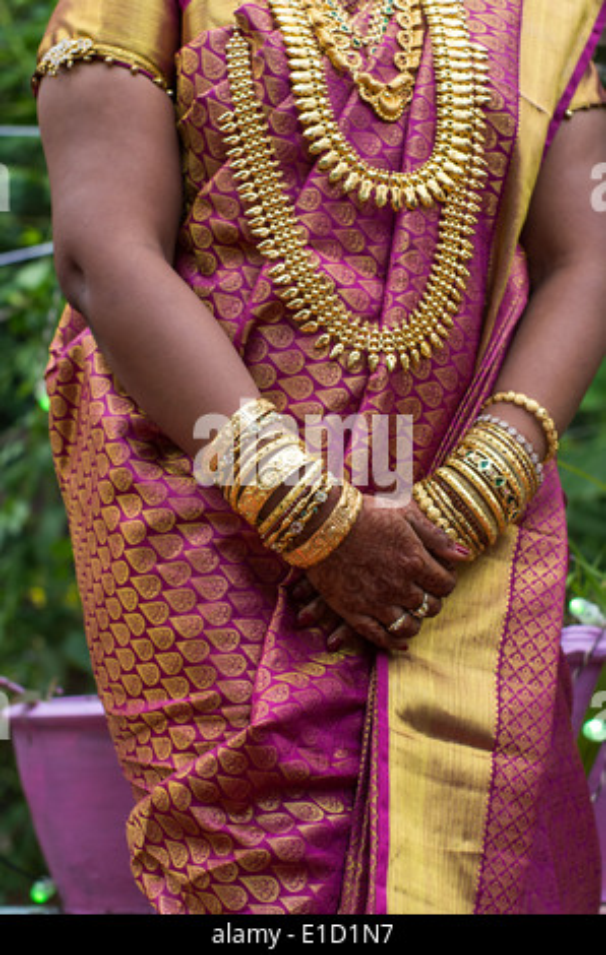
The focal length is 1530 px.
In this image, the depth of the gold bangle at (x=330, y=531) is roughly 104.0 cm.
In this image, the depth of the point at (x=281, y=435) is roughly 104.8 cm.
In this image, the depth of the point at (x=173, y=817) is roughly 106.8 cm.
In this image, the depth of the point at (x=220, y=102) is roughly 108.4 cm.
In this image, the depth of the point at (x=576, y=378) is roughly 116.1 cm.
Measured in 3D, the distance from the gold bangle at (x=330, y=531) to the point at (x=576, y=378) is 25.1 cm.
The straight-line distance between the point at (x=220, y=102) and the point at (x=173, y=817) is 50.6 cm.
